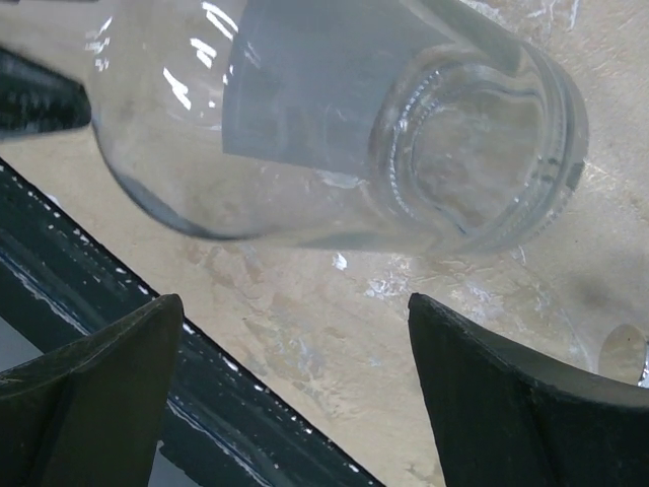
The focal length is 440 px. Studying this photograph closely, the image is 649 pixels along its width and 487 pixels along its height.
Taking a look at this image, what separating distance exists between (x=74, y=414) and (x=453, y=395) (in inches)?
2.98

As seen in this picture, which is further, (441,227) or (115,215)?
(115,215)

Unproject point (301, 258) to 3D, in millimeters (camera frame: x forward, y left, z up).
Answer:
(273, 15, -9)

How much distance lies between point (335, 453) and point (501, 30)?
0.280 m

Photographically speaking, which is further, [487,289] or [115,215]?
[115,215]

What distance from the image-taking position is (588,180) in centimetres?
22.9

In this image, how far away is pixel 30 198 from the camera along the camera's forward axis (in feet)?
0.961

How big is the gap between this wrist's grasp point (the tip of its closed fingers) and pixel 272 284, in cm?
13.6

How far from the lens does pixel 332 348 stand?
0.289 m

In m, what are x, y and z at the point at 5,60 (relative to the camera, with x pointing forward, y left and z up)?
(0.080, 0.061, 0.035)

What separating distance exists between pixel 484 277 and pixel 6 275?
33.4cm

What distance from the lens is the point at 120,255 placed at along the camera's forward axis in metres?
0.298

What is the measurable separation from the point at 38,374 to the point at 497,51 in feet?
0.729

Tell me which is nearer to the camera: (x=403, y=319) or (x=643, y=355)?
(x=643, y=355)

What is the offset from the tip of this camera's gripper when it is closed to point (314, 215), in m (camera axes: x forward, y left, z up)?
(0.106, -0.005, 0.044)

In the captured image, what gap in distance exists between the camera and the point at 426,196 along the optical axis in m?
0.237

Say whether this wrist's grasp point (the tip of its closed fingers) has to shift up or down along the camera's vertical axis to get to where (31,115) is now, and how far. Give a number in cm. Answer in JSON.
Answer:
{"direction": "up", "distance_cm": 5.5}

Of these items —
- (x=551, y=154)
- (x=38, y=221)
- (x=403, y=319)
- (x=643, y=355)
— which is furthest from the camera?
(x=38, y=221)

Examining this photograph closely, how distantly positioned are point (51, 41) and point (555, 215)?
0.304 m

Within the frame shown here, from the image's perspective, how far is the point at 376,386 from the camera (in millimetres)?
292

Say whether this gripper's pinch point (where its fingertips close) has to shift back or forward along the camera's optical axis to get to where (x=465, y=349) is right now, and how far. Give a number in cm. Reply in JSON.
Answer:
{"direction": "back", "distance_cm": 5.0}

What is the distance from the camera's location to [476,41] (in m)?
0.212

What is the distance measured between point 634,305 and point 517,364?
204 mm

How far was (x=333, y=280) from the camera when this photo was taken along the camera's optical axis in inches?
10.76

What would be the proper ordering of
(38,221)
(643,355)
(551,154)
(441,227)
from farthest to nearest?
1. (38,221)
2. (441,227)
3. (551,154)
4. (643,355)

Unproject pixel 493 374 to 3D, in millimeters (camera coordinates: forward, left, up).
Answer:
(85, -32, -25)

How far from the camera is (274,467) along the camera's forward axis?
0.326 meters
